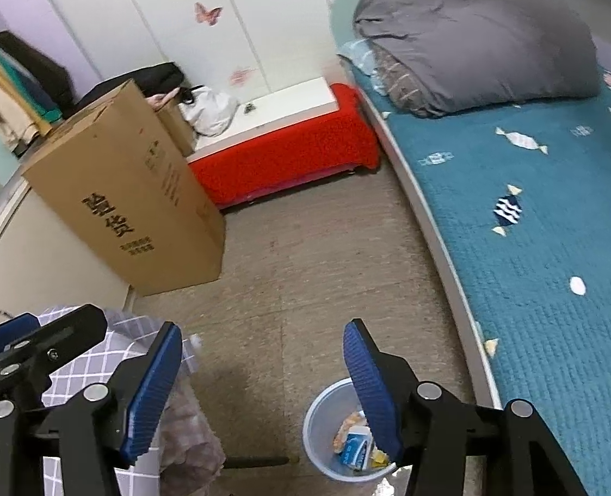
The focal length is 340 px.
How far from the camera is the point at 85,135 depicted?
79.7cm

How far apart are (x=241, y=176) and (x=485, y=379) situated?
4.008 ft

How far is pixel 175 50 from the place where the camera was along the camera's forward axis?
4.149 ft

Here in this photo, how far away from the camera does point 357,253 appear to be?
126.3 cm

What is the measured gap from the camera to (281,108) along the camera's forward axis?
135.6 cm

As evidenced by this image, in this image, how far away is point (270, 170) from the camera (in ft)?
4.642

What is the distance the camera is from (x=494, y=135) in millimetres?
831

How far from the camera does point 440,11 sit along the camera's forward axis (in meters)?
0.914

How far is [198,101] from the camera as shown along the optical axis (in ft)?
4.264

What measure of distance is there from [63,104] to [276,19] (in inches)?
39.65

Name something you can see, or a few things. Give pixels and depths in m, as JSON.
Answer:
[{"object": "bin", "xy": [316, 428], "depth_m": 0.715}]

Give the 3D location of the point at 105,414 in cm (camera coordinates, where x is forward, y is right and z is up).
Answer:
(6.3, -4.7, -4.1)

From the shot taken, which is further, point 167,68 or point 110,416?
point 167,68

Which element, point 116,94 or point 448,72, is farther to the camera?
point 116,94

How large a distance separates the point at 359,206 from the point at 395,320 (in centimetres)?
54.2

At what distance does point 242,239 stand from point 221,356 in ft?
1.839

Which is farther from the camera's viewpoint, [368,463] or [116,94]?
[116,94]

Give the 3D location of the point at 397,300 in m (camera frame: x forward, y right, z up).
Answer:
(1.093, 0.312, -0.175)
